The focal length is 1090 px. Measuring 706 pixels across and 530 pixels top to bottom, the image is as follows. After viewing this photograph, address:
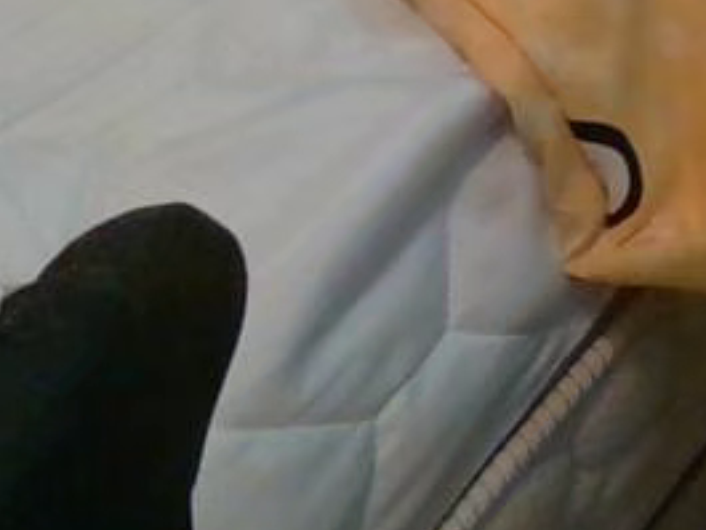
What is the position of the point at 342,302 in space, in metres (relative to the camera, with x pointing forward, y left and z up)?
(0.288, 0.002, -0.010)

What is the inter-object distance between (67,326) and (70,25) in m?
0.281

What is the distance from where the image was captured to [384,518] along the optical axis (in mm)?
306

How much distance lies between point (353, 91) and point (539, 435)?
0.413 feet

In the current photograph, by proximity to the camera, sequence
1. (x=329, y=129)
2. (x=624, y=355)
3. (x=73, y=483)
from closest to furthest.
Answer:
(x=73, y=483), (x=329, y=129), (x=624, y=355)

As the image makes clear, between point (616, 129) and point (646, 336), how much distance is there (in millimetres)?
96

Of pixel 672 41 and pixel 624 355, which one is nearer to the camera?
pixel 672 41

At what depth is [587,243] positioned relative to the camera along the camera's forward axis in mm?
321

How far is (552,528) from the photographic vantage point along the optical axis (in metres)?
0.391

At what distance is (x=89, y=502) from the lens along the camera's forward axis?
0.073 meters

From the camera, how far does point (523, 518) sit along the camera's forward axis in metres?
0.365

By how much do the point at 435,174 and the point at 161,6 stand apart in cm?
10.3

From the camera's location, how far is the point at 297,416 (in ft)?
0.923

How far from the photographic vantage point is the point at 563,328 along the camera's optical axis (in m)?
0.339

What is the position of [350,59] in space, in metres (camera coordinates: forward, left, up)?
(0.319, 0.000, 0.059)

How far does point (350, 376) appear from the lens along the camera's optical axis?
28.9 centimetres

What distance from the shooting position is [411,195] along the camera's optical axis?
0.300m

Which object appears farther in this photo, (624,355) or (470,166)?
(624,355)

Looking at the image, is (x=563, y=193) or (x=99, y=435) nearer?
(x=99, y=435)

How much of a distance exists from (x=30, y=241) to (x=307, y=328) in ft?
0.257

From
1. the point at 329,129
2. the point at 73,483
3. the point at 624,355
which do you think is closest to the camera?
the point at 73,483

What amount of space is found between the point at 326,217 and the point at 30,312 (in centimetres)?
21.5

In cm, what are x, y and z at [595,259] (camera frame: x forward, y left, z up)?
(32.0, -7.2, 0.1)
